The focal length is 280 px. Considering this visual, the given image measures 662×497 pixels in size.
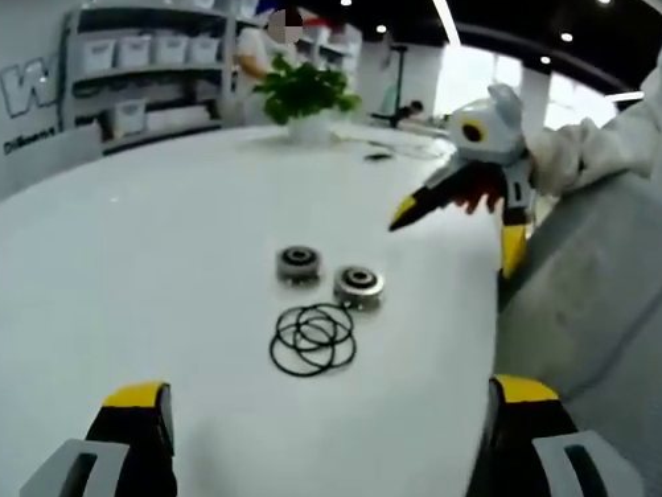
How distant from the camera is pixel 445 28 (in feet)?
10.513

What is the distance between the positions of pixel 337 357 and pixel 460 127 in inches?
9.70

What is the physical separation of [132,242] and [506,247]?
1.296ft

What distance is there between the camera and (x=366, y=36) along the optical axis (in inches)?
167.45

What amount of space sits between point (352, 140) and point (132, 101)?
1894 millimetres

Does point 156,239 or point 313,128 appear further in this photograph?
point 313,128

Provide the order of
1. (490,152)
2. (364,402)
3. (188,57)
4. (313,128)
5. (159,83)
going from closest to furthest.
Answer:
1. (364,402)
2. (490,152)
3. (313,128)
4. (188,57)
5. (159,83)

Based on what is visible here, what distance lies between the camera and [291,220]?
1.187ft

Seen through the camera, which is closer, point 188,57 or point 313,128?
point 313,128

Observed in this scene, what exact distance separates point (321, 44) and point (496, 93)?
3789 millimetres

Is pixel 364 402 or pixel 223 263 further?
pixel 223 263

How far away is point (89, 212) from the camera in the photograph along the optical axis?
34.1 cm

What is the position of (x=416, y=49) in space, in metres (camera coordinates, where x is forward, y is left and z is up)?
(4.221, -1.653, 3.806)

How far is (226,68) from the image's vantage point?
1.977 m

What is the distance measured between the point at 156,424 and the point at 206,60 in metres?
2.600

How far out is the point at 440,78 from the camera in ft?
13.935

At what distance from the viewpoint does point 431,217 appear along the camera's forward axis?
42.4 centimetres

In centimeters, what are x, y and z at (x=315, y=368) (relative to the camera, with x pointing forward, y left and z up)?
(17.2, 1.0, -7.8)

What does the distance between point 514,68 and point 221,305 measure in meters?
5.753

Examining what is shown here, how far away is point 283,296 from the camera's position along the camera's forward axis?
0.230m

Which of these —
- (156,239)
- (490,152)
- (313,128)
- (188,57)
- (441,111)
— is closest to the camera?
(490,152)

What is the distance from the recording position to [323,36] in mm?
2936

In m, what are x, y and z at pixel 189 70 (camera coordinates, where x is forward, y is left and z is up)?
(1.844, 1.204, 1.541)
